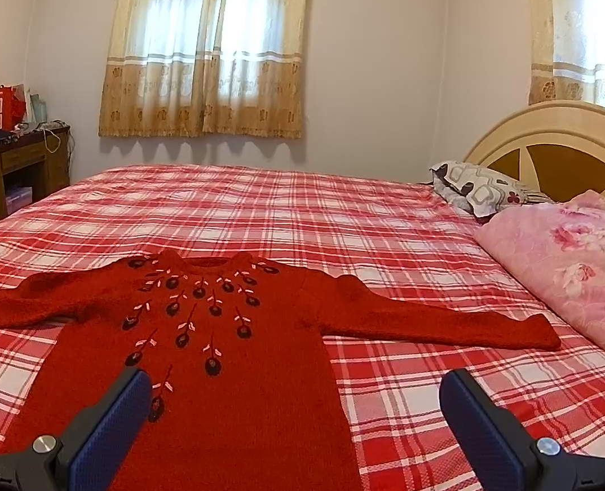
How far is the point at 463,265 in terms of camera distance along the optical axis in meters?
0.72

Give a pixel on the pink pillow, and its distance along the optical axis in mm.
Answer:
[583,265], 535 mm

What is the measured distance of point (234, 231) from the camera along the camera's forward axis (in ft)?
2.55

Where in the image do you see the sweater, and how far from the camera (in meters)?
(211,389), 0.330 meters

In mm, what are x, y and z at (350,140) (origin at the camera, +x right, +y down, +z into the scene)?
(338, -736, 2317)

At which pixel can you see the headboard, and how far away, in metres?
[573, 146], 0.935 metres

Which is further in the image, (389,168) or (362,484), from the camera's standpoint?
(389,168)

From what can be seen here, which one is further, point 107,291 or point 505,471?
point 107,291

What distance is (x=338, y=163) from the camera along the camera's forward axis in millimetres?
2375

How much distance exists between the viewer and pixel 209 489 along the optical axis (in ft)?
0.72

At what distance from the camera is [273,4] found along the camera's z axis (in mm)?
1917

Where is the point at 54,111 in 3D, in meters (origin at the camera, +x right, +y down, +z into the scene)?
(-1.941, -1.103, 2.067)

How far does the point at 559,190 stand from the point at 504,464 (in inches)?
53.67

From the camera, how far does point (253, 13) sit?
1937 mm

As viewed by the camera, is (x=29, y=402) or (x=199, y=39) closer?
(x=29, y=402)

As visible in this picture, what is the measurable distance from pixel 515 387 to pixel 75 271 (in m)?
0.68

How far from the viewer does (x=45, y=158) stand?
1.88 meters

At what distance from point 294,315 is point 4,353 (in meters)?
0.42

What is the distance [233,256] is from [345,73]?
1955 mm

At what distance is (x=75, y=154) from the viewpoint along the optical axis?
2.22 meters
